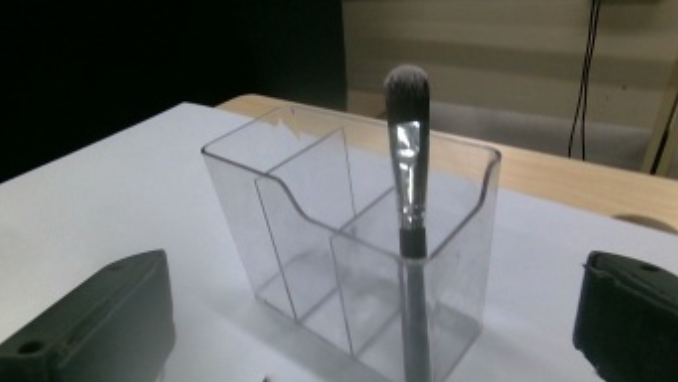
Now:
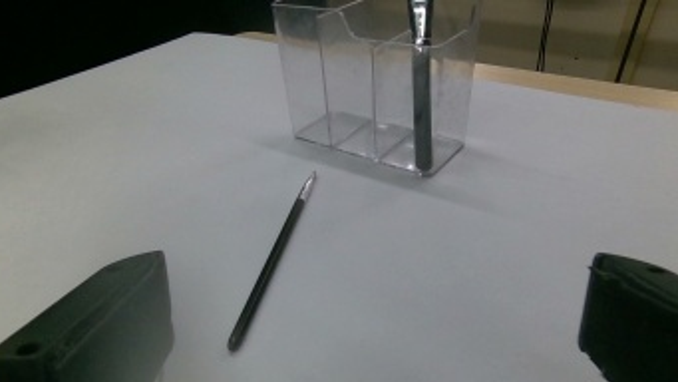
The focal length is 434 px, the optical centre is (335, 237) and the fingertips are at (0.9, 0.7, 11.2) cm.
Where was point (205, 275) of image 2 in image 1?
out of view
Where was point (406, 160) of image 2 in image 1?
[394, 362]
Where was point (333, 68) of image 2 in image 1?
[282, 233]
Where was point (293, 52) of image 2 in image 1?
[234, 211]
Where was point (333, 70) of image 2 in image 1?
[282, 235]
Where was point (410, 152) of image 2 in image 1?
[398, 356]
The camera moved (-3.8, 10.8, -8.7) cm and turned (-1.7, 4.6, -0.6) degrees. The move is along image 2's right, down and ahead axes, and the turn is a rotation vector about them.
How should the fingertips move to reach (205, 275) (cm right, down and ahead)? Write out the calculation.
In image 1: out of view, so can't triangulate
Estimated depth ≈ 23.5 cm
Right of the camera = (x - centre x) × depth / focal length = (205 - 335) × 23.5 / 434 = -7.0 cm
Down from the camera = (y - centre y) × depth / focal length = (275 - 237) × 23.5 / 434 = 2.1 cm
Offset = (right, down, depth) - fingertips = (-7.0, 2.1, 23.5) - (0.9, 0.7, 11.2) = (-7.9, 1.4, 12.3) cm
If I closed now, would that point be between the fingertips? no
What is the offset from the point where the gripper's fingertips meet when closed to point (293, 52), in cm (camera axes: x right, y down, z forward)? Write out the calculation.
In image 1: (234, 211)
Lens distortion: small
With the camera's turn undone = (234, 211) rotated by (1.7, -4.6, 0.6) degrees = (197, 196)
Parallax in y = 196 - 52 = 144 px
Pixels from centre = 196 - 237 = -41 px
Depth = (focal length × move down - pixels from centre × move ahead) / parallax = (434 × 10.8 - (-41) × (-8.7)) / 144 = (4687.2 - 356.7) / 144 = 4330.5 / 144 = 30.1 cm
Right of the camera = (x - centre x) × depth / focal length = (293 - 335) × 30.1 / 434 = -2.9 cm
Down from the camera = (y - centre y) × depth / focal length = (52 - 237) × 30.1 / 434 = -12.8 cm
Offset = (right, down, depth) - fingertips = (-2.9, -12.8, 30.1) - (0.9, 0.7, 11.2) = (-3.8, -13.5, 18.9) cm
If I closed now, would that point be between the fingertips? no
